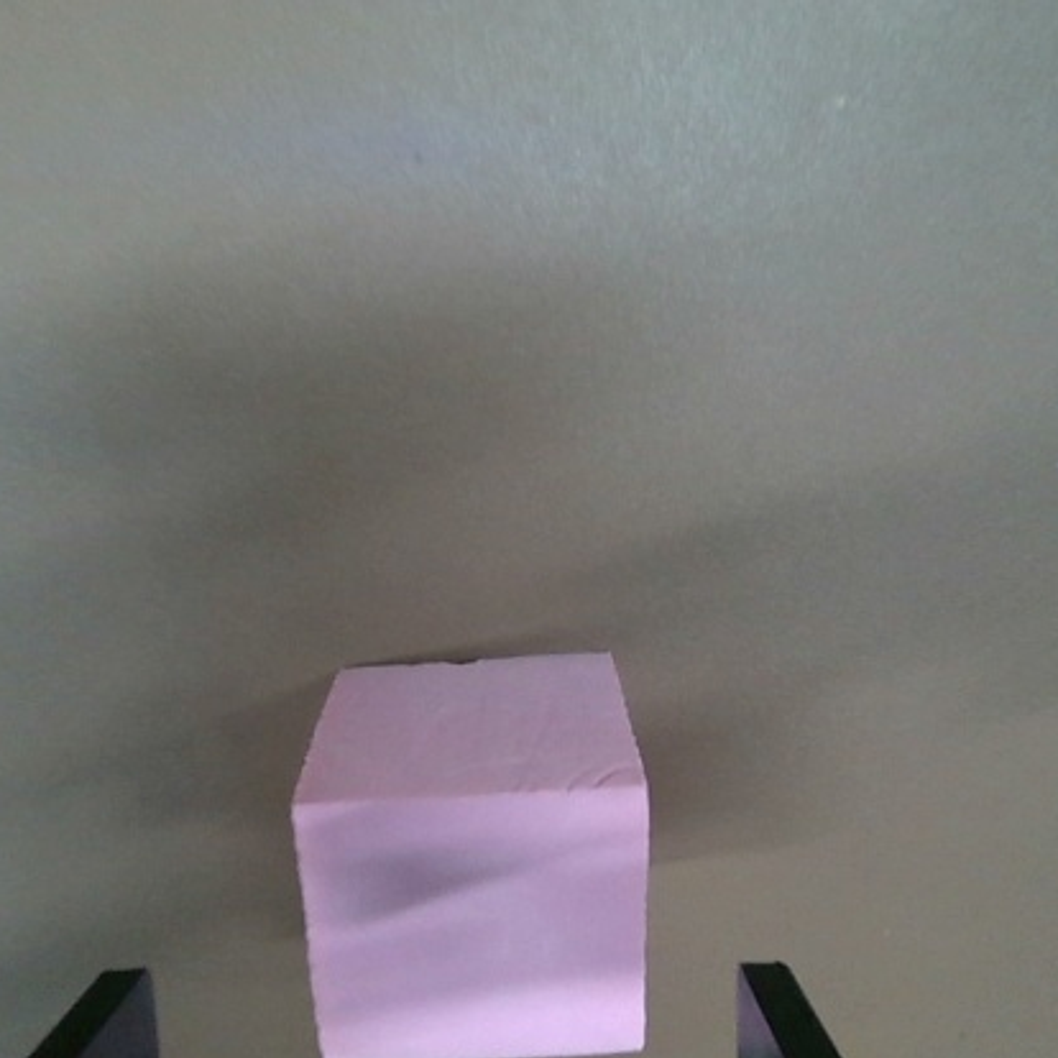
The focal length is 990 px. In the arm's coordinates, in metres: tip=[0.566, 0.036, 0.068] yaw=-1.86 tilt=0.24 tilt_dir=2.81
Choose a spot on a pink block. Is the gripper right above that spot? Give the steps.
Pink block: at (471, 816)
Spot straight below the gripper: (453, 937)
Error right in the image ≈ 0.004 m
Error up in the image ≈ 0.023 m
Image right, in the arm's axes = (cos(yaw), sin(yaw)) = (cos(-1.86), sin(-1.86)) = (-0.285, -0.958)
Image up, in the arm's axes = (-sin(yaw), cos(yaw)) = (0.958, -0.285)
Move = error right × image right + error up × image up = 0.004 × (-0.285, -0.958) + 0.023 × (0.958, -0.285) = (0.021, -0.010) m
New position = tip + move = (0.566, 0.036) + (0.021, -0.010) = (0.587, 0.026) m
Length of the move = √(0.021² + (-0.010)²) = 0.023 m
Lined up (within 0.02 m)? 0.023 ≥ 0.02, so no
